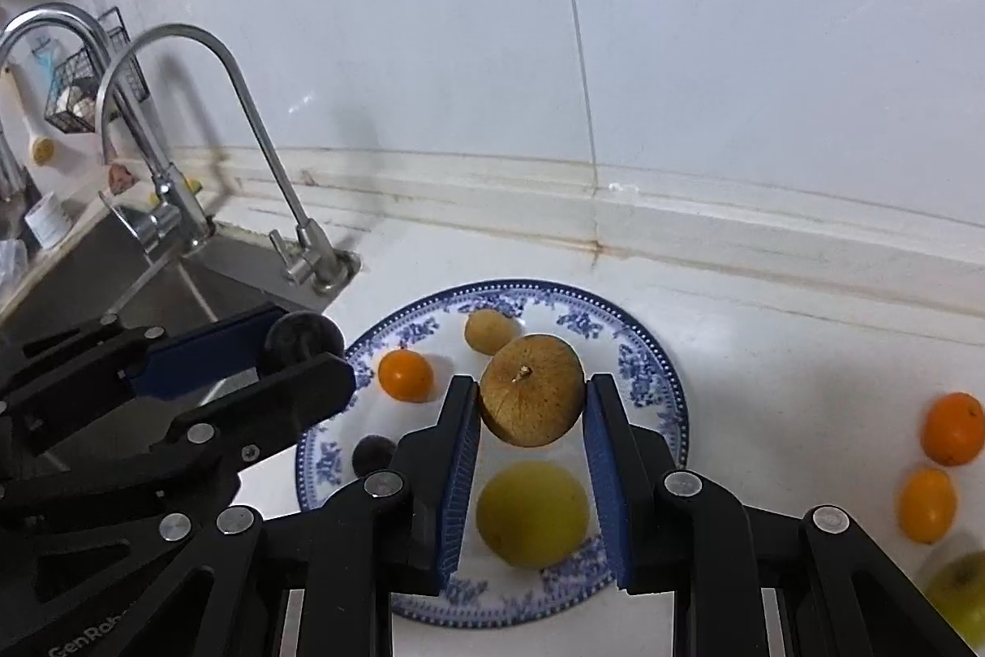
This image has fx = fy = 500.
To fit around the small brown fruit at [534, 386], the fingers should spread 2.4 centimetres.
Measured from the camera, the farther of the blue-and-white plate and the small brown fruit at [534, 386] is the blue-and-white plate.
